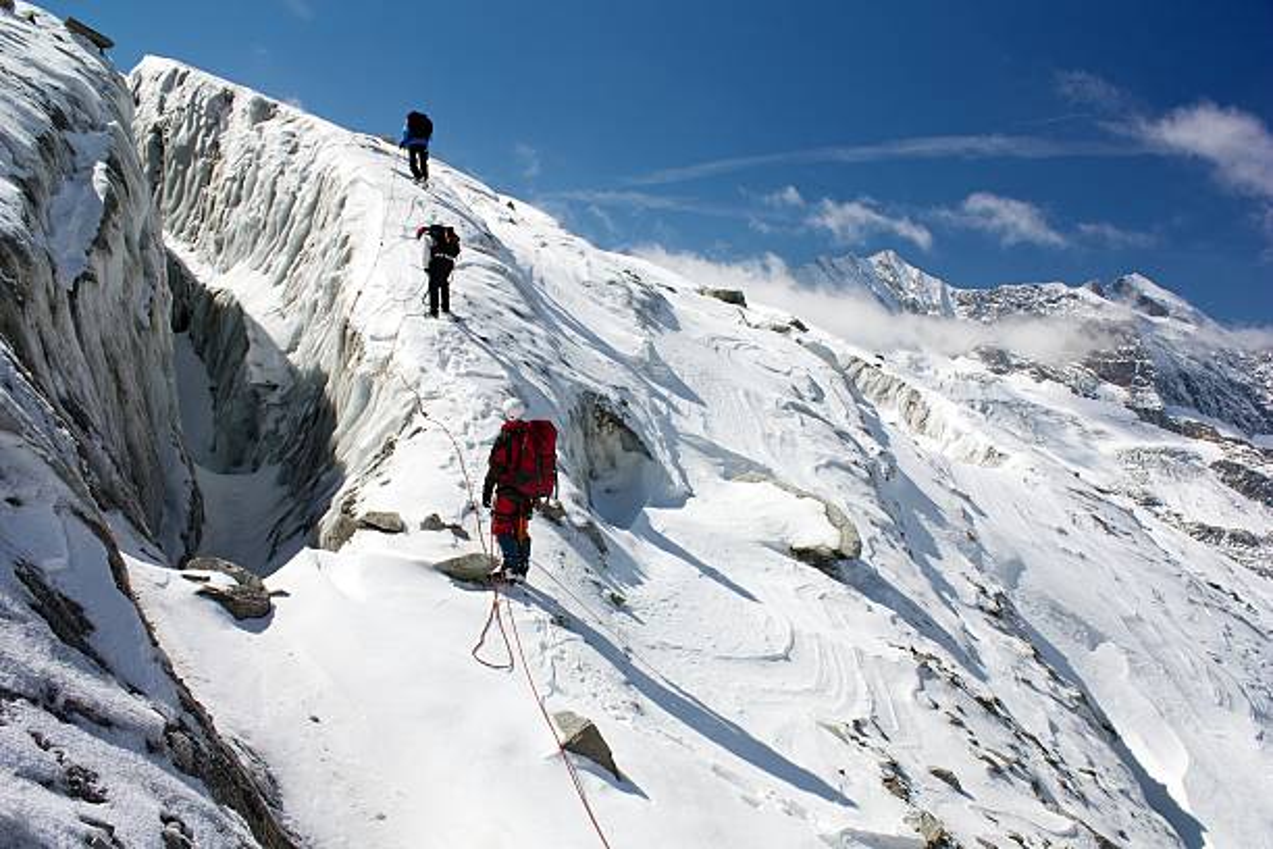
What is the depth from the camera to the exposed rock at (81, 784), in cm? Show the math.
Edge pixels: (62, 762), (106, 800)
Real size across the view ≈ 26.8 cm
Size in the image = √((106 − 62)² + (800 − 762)²) = 58 px
Focal length ≈ 920 px
Distance from the camera = focal length × real size ÷ size in the image = 920 × 26.8 ÷ 58 = 425.1 cm
